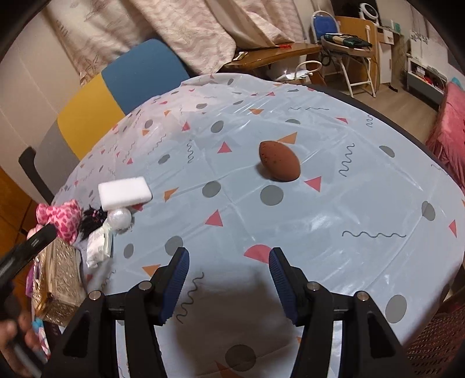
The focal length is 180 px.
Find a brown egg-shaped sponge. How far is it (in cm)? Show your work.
Location: (278, 165)
Opposite edges: (266, 140), (292, 181)
Apparent span = sqrt((292 - 266)^2 + (181 - 140)^2) = 49 px
Actual span ≈ 6.3 cm
Distance from the camera = focal length * actual span / apparent span = 180 * 6.3 / 49 = 23.1 cm
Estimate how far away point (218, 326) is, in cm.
15.6
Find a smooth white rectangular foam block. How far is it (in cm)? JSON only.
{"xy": [125, 191], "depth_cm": 28.2}
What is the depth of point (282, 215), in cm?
20.8
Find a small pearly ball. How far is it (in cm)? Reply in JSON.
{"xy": [119, 218], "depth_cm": 26.6}
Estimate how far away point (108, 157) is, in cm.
52.7
